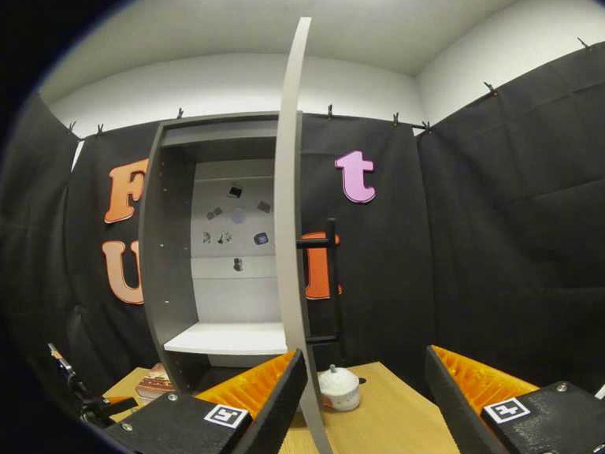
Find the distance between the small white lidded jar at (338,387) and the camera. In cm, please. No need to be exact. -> 61 centimeters
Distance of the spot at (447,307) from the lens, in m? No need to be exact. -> 1.02 meters
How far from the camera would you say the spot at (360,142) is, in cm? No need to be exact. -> 127 centimeters
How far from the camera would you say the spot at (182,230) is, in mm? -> 784 millimeters
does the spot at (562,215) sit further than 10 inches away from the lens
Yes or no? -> yes
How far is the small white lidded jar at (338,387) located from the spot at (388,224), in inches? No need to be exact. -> 35 inches
